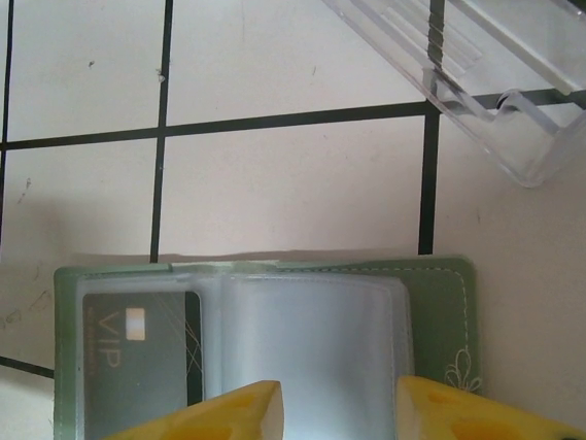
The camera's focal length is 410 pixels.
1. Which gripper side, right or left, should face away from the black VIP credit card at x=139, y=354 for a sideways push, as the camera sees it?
Right
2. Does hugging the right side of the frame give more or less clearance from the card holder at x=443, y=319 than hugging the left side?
Less
